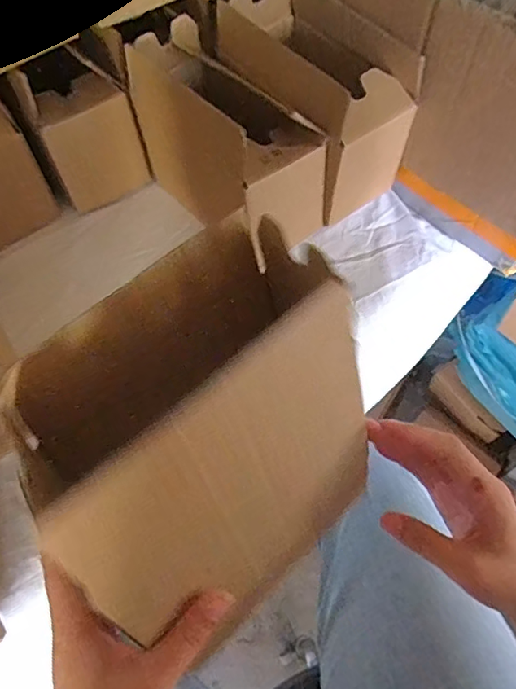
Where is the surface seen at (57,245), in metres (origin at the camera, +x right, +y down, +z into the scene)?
(-0.219, -0.108, 0.550)

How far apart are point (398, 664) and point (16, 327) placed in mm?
480

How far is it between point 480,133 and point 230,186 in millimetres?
225

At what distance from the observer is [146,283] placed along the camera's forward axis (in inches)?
10.97

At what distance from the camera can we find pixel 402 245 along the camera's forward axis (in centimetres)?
54.8

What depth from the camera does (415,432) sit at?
0.313m

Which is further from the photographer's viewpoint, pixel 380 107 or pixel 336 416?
pixel 380 107

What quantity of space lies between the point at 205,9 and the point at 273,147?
0.164 meters

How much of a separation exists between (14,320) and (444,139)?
458 mm

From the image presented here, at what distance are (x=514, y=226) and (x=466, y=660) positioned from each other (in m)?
0.390

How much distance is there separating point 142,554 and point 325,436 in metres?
0.129

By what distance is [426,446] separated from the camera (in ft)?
1.024

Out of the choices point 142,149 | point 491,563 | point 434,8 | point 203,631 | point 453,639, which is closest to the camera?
point 203,631

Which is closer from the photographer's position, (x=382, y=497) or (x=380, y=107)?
(x=380, y=107)

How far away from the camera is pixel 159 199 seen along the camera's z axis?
584 mm

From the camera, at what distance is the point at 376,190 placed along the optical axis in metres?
0.543

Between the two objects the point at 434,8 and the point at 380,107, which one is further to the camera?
the point at 380,107

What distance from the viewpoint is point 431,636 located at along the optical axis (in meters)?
0.445

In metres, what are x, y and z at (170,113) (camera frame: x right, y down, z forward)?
(-0.079, -0.209, 0.456)

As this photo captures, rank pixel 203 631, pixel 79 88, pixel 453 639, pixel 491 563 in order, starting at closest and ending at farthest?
1. pixel 203 631
2. pixel 491 563
3. pixel 453 639
4. pixel 79 88

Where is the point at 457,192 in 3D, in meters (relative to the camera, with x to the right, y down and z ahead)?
(0.198, -0.150, 0.497)

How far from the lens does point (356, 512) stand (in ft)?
1.813

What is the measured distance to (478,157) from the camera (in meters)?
0.458
